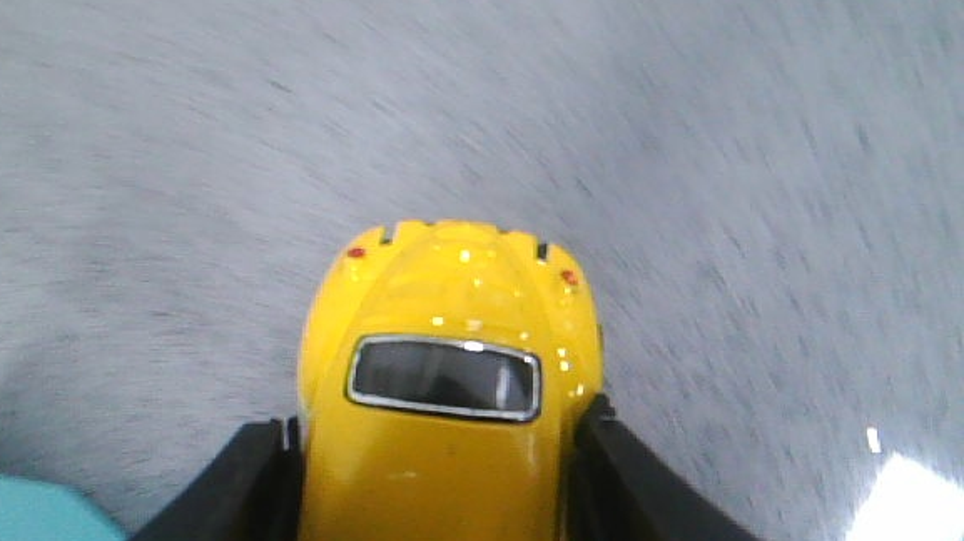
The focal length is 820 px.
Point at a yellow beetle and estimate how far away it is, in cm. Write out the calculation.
Pixel: (453, 361)
Opposite edges: (307, 466), (562, 488)
Span in the image = √((562 - 307)² + (488 - 466)²) = 256 px
Actual span ≈ 3.5 cm
Depth = focal length × actual span / span in the image = 820 × 3.5 / 256 = 11.2 cm
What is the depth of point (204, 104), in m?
0.34
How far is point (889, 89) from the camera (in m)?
0.27
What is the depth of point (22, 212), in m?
0.35
